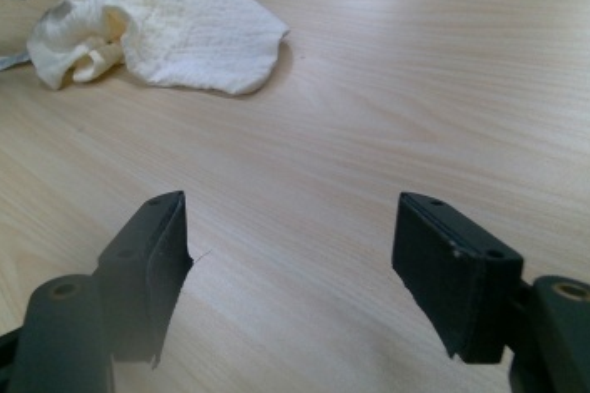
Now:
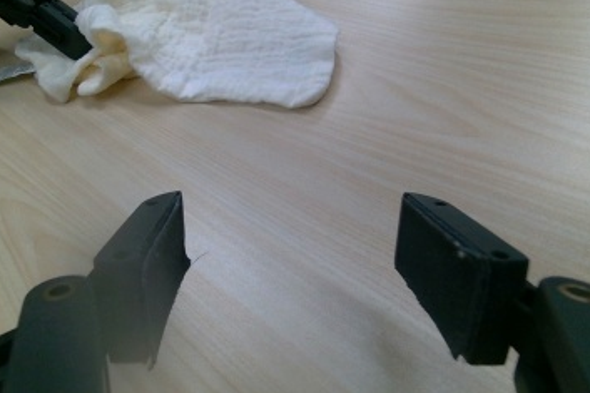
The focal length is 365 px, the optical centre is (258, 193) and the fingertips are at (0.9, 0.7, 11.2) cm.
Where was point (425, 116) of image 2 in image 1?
[386, 123]
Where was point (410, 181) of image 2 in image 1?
[373, 186]
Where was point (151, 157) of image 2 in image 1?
[127, 171]
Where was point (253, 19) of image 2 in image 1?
[218, 17]
